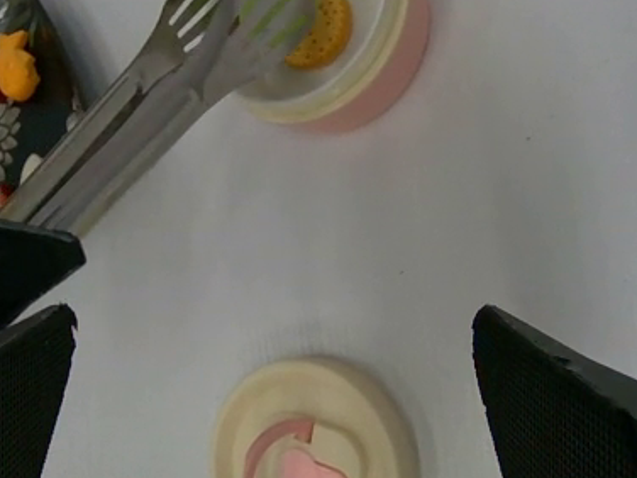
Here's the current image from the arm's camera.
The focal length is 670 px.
Which of the spot at column 432, row 156 and the spot at column 217, row 278 is the camera farther from? -> The spot at column 217, row 278.
Is the spot at column 563, row 192 nearer the camera than the spot at column 346, row 216 is? -> Yes.
What's the depth to the spot at column 566, row 129? Don't use digits. -> Thirty-one centimetres.
Can you tell me whether the spot at column 459, row 112 or the spot at column 100, row 148 is closer to the camera? -> The spot at column 100, row 148.
